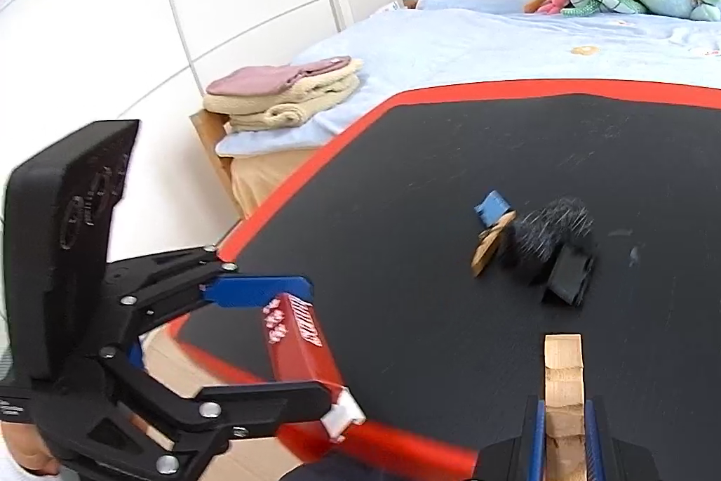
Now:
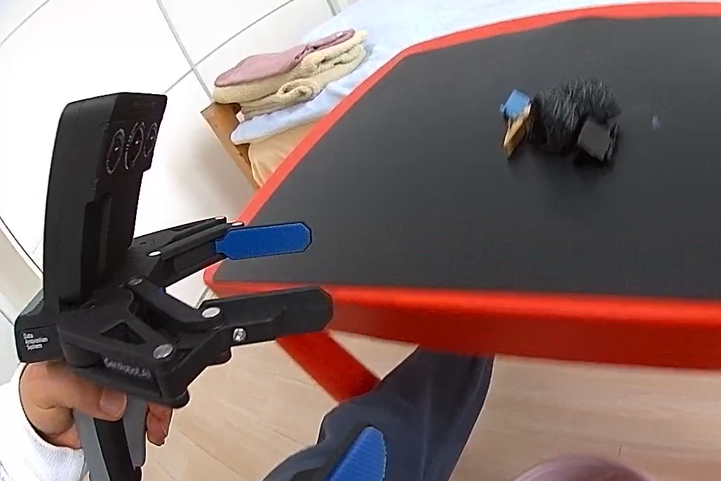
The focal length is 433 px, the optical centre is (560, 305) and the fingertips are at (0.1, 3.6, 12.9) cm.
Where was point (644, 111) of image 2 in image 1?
[623, 239]
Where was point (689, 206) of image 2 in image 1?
[653, 374]
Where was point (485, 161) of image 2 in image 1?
[453, 272]
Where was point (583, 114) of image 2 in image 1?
[559, 243]
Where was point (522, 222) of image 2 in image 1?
[482, 367]
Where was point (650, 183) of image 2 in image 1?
[617, 339]
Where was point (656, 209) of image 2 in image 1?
[619, 374]
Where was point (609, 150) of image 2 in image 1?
[581, 289]
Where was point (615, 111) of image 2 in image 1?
[592, 244]
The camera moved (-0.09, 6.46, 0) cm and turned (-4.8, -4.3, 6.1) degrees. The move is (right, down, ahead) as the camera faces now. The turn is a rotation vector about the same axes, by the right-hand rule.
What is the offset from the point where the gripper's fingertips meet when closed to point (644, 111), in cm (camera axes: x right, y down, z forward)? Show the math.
Match in image 1: (623, 239)
Lens distortion: too large to triangulate
Depth ≈ 29.3 cm
Right of the camera ≈ 6.2 cm
Down from the camera ≈ -14.3 cm
Offset = (right, down, depth) - fingertips = (6.2, -14.3, 29.3) - (0.1, 3.6, 12.9) = (6.1, -17.9, 16.4) cm
Between the fingers? no
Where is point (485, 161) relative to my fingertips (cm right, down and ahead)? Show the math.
Match in image 1: (453, 272)
Lens distortion: too large to triangulate
Depth ≈ 29.6 cm
Right of the camera ≈ -5.4 cm
Down from the camera ≈ -10.4 cm
Offset = (right, down, depth) - fingertips = (-5.4, -10.4, 29.6) - (0.1, 3.6, 12.9) = (-5.5, -14.0, 16.7) cm
Between the fingers? no
